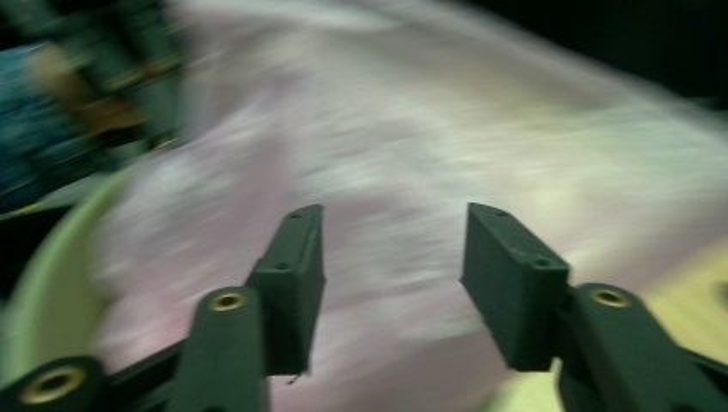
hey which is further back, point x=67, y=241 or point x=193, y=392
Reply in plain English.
As for point x=67, y=241 and point x=193, y=392, the farther away is point x=67, y=241.
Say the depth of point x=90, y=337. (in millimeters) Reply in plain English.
Point x=90, y=337 is at a depth of 167 mm.
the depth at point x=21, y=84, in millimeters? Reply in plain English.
Relative to the camera, point x=21, y=84 sits at a depth of 245 mm.
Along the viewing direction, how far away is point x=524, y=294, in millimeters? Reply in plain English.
Point x=524, y=294 sits 72 mm from the camera.
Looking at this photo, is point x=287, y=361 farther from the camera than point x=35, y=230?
No.
